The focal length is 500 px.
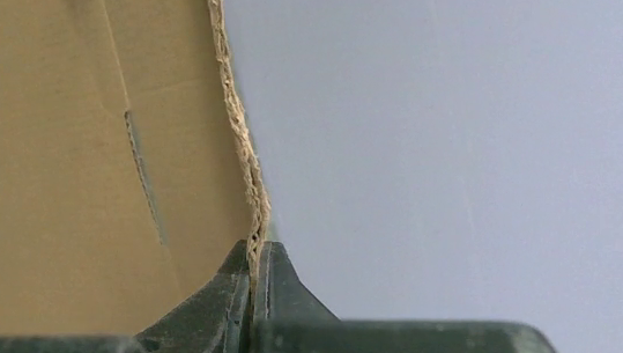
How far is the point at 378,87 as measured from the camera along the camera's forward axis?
0.584 meters

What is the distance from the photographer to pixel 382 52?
0.569 meters

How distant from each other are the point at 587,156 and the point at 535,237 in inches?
3.76

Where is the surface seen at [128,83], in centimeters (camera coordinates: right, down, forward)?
(-8.6, -4.4, 23.2)

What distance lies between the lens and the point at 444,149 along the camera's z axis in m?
0.555

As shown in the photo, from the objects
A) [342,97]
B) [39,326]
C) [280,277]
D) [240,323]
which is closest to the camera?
[240,323]

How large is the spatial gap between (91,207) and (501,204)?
0.416 meters

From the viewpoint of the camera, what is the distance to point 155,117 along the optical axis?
23.0 cm

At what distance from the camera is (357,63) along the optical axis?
0.594 meters

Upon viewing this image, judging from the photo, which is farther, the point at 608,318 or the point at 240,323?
the point at 608,318

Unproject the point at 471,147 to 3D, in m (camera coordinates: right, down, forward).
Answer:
(0.165, -0.030, 0.535)

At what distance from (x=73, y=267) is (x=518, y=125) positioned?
0.416 metres

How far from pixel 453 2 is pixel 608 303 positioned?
32.8 cm

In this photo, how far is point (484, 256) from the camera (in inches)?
22.00

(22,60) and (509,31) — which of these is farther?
(509,31)

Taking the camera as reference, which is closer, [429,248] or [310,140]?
[429,248]

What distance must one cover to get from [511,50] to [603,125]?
0.346 feet

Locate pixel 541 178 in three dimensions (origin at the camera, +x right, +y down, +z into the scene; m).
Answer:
(0.222, 0.002, 0.500)

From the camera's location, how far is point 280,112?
27.28 inches

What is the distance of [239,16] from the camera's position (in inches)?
27.04

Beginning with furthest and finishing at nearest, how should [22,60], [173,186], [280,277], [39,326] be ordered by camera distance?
[39,326] > [22,60] > [173,186] > [280,277]

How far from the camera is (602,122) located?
0.460m

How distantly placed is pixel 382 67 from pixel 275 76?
165mm
